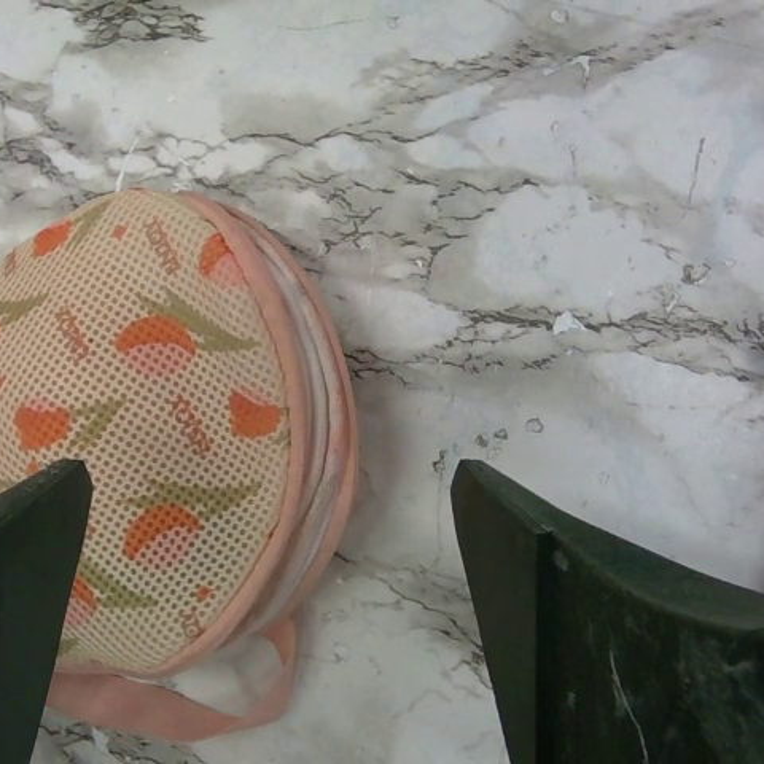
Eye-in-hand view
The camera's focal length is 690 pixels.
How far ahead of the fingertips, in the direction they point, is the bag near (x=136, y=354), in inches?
approximately 3.3 in
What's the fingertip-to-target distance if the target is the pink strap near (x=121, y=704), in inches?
approximately 7.8 in
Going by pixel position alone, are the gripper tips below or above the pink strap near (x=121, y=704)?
above
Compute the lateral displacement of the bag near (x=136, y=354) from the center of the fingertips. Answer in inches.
left: 2.0 in
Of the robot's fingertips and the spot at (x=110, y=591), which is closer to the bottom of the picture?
the spot at (x=110, y=591)
